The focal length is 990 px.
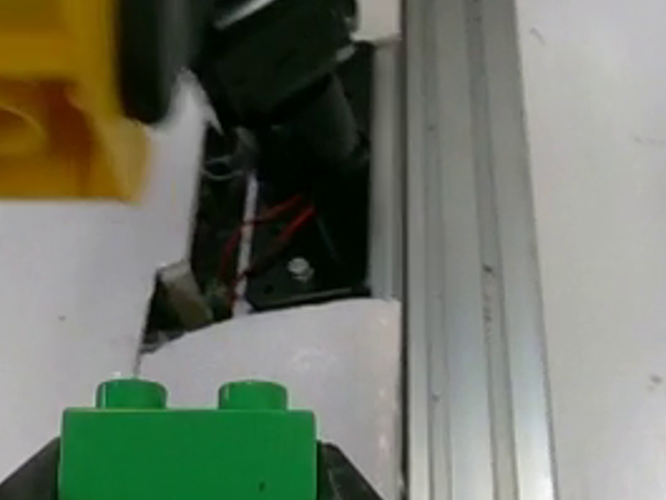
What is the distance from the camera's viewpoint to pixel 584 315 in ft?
1.55

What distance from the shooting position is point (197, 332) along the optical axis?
0.54 metres

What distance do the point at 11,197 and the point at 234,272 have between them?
0.43 metres

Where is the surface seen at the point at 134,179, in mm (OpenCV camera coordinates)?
(-28, -10, 139)

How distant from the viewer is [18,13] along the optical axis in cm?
11.0

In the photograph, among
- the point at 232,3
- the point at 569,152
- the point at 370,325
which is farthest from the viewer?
the point at 569,152

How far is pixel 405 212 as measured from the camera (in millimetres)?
558

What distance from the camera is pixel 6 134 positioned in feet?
0.42

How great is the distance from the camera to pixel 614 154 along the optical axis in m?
0.53

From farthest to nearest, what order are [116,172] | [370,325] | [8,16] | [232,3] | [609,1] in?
1. [609,1]
2. [370,325]
3. [232,3]
4. [116,172]
5. [8,16]

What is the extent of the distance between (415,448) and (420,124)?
21.7 centimetres

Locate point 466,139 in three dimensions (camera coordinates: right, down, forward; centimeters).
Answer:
(7.4, -6.2, 57.6)

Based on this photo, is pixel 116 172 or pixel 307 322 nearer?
pixel 116 172

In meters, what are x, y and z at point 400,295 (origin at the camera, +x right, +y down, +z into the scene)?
(0.034, 0.024, 0.517)

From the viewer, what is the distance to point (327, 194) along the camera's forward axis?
56.3 cm

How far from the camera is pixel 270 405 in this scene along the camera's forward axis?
0.13 m

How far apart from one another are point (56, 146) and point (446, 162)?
0.45 metres

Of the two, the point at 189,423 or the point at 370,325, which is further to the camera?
the point at 370,325

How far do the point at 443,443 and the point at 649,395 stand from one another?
0.09 m

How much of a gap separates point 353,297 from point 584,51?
199mm

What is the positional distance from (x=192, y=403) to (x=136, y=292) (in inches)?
3.92

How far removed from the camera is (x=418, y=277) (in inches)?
20.67

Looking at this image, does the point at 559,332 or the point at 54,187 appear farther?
the point at 559,332
